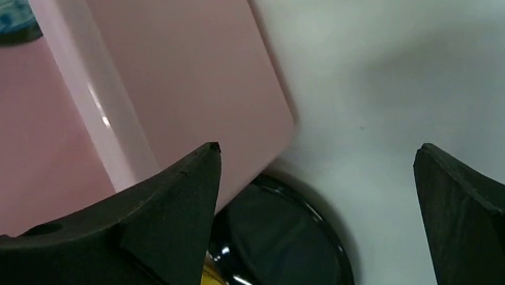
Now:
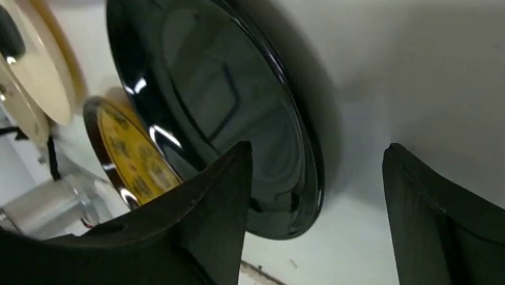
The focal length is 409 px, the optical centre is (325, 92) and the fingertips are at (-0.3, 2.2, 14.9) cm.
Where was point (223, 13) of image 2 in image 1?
[282, 196]
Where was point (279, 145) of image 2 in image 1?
[316, 265]
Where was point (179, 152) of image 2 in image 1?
out of view
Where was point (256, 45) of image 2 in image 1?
[298, 203]
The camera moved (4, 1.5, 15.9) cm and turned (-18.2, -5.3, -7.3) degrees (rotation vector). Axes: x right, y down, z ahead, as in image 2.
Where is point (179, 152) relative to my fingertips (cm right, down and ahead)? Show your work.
Same point in image 1: out of view, so can't triangulate
Estimated depth ≈ 24.5 cm
Right of the camera = (x - centre x) * depth / focal length = (179 - 325) * 24.5 / 409 = -8.7 cm
Down from the camera = (y - centre y) * depth / focal length = (152 - 92) * 24.5 / 409 = 3.6 cm
Offset = (right, down, depth) - fingertips = (-8.7, 3.6, 24.5) - (-0.3, 2.2, 14.9) = (-8.4, 1.4, 9.6) cm
Would the fingertips close on that exact spot? no
